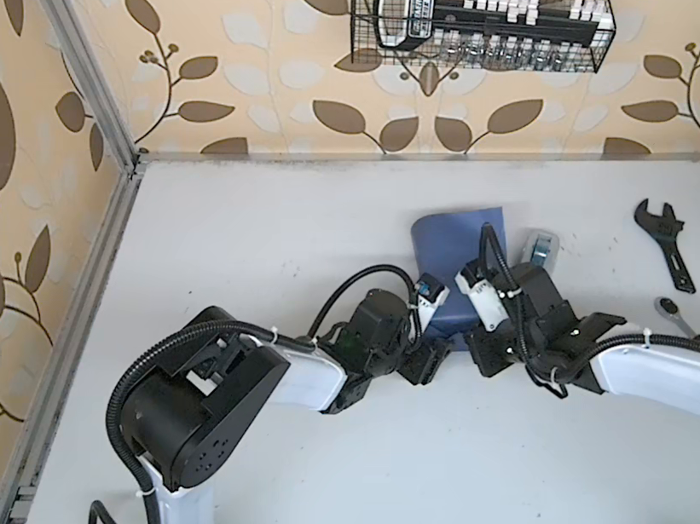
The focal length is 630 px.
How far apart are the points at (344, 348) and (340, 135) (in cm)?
56.0
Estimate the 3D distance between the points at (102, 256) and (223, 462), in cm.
72.3
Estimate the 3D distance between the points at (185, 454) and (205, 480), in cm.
5.0
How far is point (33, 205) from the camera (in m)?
0.969
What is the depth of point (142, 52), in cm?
108.9
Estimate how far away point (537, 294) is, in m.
0.715
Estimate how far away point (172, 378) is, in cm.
51.8
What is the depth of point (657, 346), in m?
0.596
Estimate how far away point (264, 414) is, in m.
0.540
